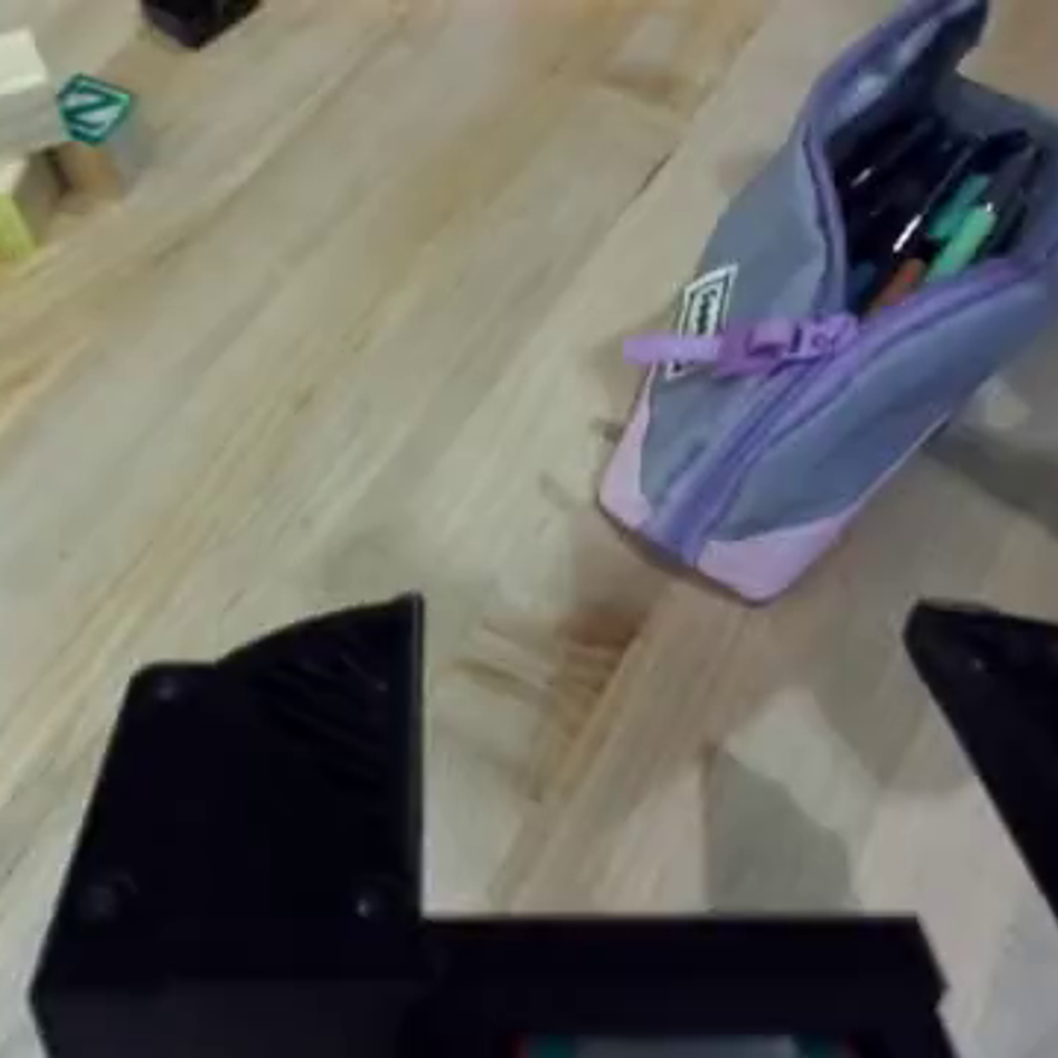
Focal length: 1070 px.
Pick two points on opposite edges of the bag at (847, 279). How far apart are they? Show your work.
Actual size ≈ 9.6 cm
Opposite edges: (737, 200), (985, 378)
Size in pixels = √((985 − 737)² + (378 − 200)²) = 305 px
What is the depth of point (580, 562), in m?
0.367
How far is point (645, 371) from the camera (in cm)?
40.0
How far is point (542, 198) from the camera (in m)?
0.435
